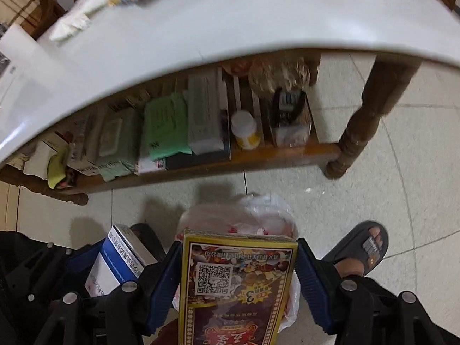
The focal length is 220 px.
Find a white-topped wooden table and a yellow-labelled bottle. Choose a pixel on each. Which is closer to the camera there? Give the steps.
White-topped wooden table: at (241, 17), depth ≈ 10.8 cm
Yellow-labelled bottle: at (246, 129), depth ≈ 38.5 cm
Compare the depths: 10.8 < 38.5
Answer: white-topped wooden table
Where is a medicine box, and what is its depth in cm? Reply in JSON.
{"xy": [117, 264], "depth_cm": 15.3}
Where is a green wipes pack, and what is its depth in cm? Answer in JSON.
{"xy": [167, 122], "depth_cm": 43.1}
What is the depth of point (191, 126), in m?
0.418
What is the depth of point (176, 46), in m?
0.113
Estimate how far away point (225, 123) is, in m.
0.460
